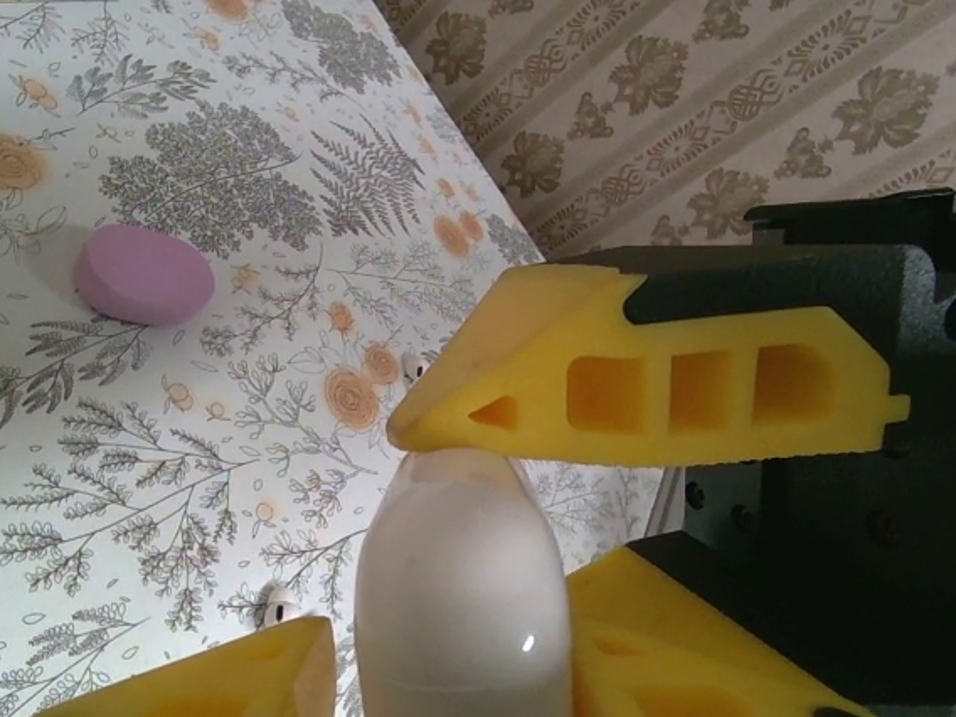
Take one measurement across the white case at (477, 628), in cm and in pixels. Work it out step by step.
Actual span ≈ 2.3 cm
Opposite edges: (355, 628), (568, 628)
Span in the image = 568 − 355 = 213 px
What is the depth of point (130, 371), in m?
0.295
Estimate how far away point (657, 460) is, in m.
0.087
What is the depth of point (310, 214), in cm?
42.8
